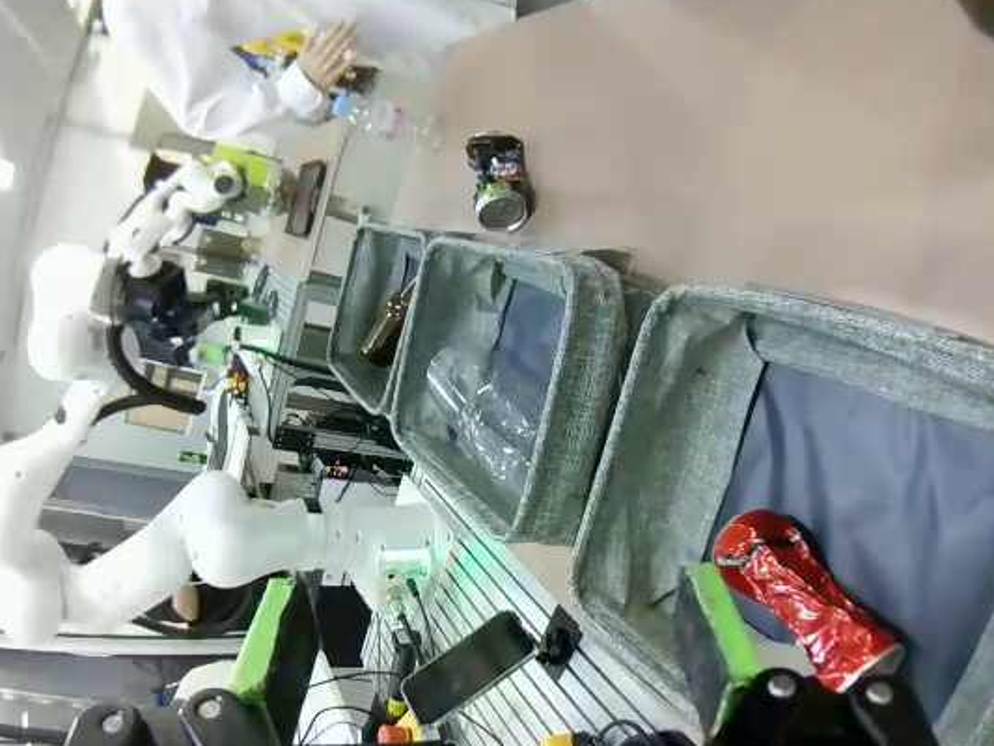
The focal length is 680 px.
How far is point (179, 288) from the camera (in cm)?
73.5
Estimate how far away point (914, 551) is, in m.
0.302
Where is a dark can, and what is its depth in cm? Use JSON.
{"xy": [502, 200], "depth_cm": 70.4}
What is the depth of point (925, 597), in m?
0.290
